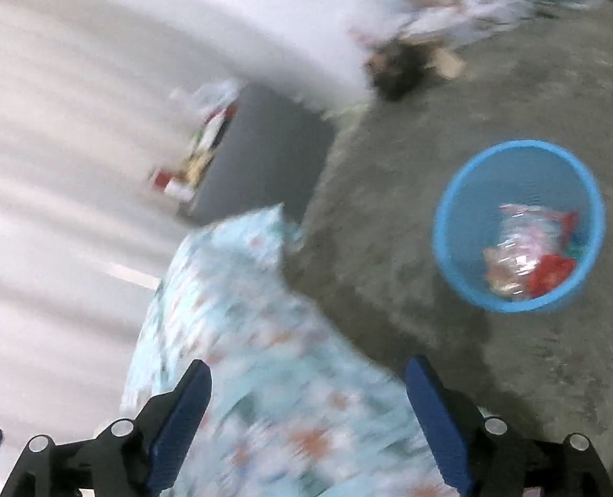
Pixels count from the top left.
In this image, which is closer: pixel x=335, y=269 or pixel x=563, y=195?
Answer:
Pixel x=563, y=195
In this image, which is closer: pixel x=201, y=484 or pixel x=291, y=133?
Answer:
Pixel x=201, y=484
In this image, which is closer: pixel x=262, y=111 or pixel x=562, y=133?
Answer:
Pixel x=562, y=133
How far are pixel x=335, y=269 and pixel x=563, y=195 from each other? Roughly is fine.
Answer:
Around 687 mm
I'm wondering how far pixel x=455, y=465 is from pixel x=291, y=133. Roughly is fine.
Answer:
Around 1185 mm
